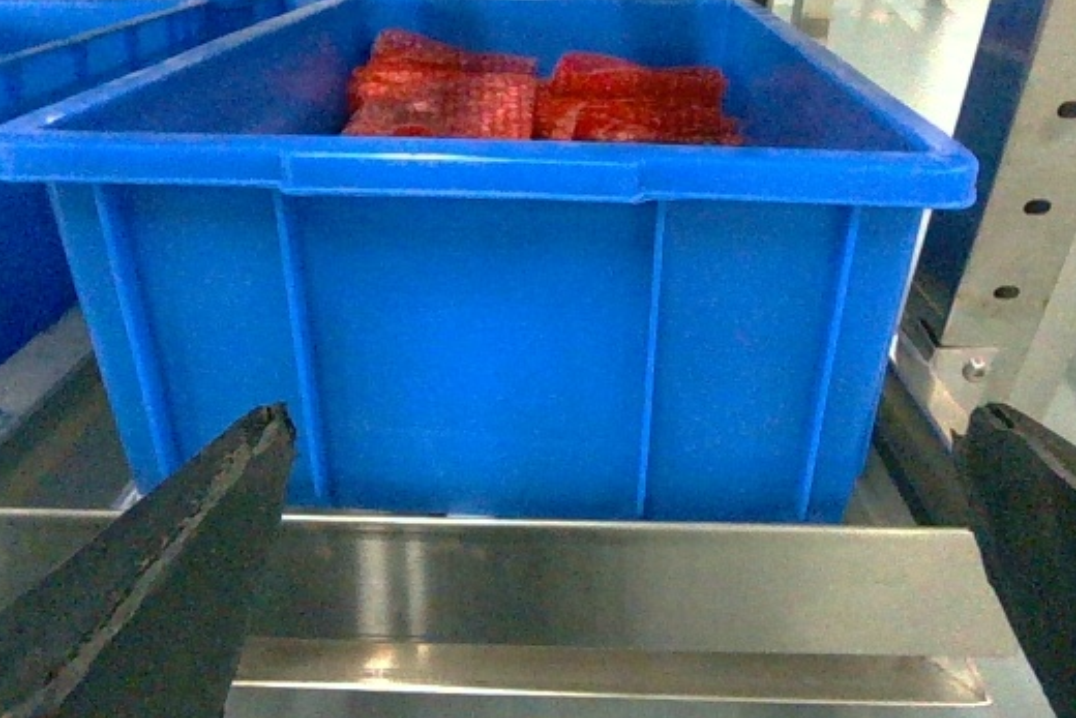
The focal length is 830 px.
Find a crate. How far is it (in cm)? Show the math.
Location: (487, 309)
Edge pixels: (61, 227), (919, 244)
Apparent span = sqrt((919 - 61)^2 + (244 - 227)^2) = 858 px
Physical span: about 30.9 cm
Depth = focal length * physical span / apparent span = 830 * 30.9 / 858 = 29.9 cm
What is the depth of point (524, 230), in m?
0.29
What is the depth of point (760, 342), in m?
0.30
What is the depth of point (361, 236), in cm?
29.4
